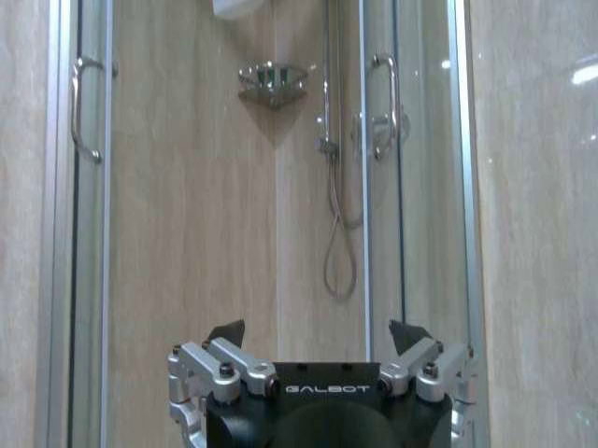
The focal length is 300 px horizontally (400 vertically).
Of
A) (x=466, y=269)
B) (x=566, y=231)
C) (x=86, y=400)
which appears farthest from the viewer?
(x=466, y=269)

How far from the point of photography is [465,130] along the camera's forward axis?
2.629ft

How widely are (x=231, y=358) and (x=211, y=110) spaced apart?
1.212 meters

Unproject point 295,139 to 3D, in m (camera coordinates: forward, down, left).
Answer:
(1.356, -0.307, 0.024)

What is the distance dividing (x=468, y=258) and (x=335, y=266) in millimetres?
475

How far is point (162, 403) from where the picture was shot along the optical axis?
1046mm

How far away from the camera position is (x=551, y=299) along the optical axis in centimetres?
69.6

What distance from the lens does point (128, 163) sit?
3.326 ft

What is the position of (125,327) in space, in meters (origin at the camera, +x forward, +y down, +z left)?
(0.984, 0.234, 0.570)

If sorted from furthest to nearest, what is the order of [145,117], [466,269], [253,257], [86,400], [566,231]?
[253,257] → [145,117] → [466,269] → [566,231] → [86,400]

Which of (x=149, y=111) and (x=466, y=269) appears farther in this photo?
(x=149, y=111)

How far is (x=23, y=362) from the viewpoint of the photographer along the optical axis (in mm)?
818

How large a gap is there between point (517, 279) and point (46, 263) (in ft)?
4.077

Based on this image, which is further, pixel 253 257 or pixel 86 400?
pixel 253 257

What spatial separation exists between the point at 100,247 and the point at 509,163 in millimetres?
940

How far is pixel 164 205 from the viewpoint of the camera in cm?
109.1

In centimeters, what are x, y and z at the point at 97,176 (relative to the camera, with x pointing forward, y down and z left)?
(59.3, -8.0, 39.9)

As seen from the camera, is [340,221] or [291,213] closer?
[340,221]

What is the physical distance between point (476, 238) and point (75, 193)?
92.9 cm

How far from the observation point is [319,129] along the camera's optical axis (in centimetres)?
125.7

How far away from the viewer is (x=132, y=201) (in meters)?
1.017

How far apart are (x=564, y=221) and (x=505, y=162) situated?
0.536ft

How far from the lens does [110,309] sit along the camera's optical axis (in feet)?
3.131
